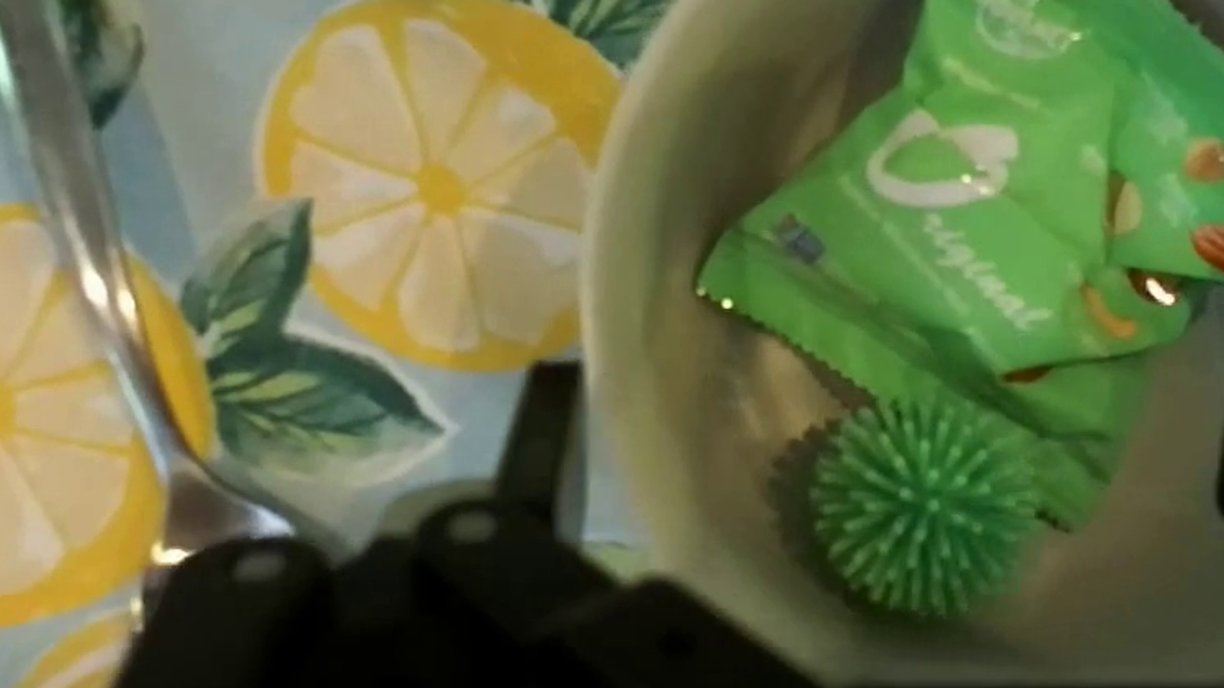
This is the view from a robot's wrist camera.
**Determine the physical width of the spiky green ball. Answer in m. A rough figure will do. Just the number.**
0.04

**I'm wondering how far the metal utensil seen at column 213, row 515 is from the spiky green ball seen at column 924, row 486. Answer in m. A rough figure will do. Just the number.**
0.13

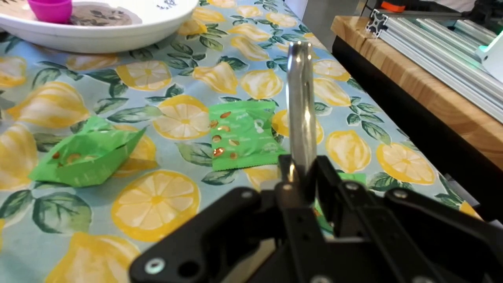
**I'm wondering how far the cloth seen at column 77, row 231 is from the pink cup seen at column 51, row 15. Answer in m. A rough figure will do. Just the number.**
0.36

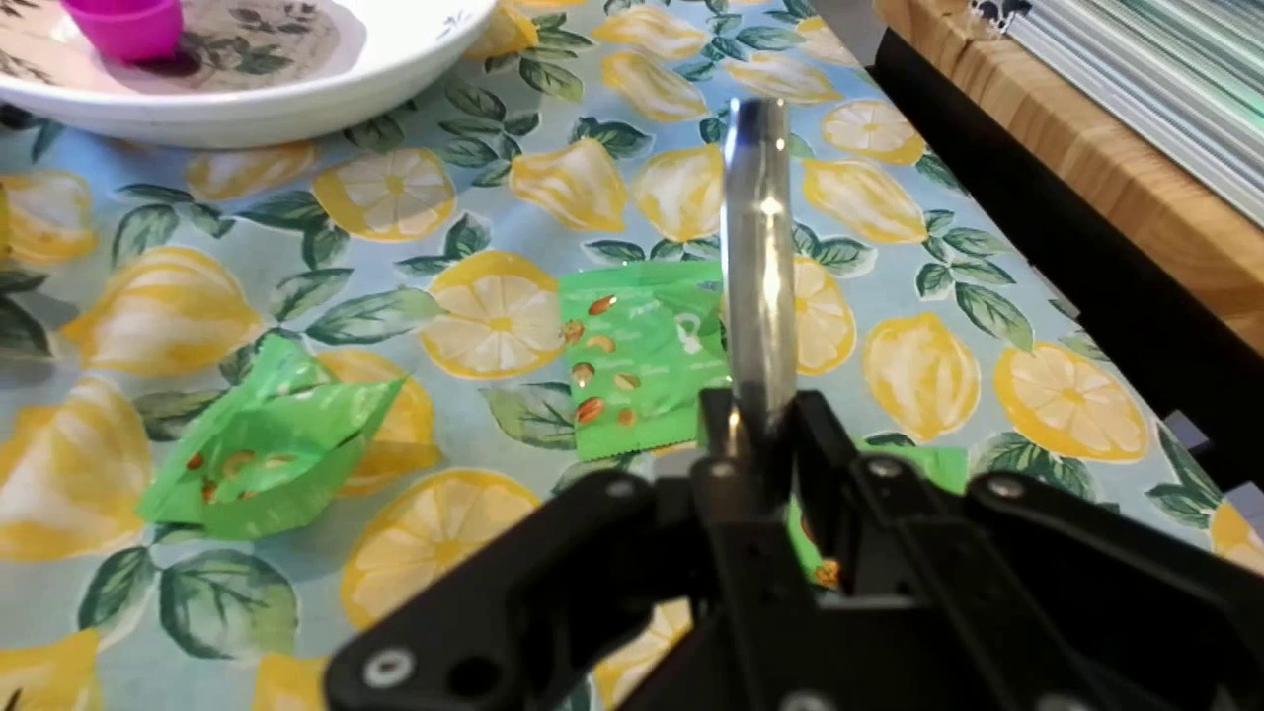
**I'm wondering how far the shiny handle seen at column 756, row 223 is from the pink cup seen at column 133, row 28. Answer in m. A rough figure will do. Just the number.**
0.42

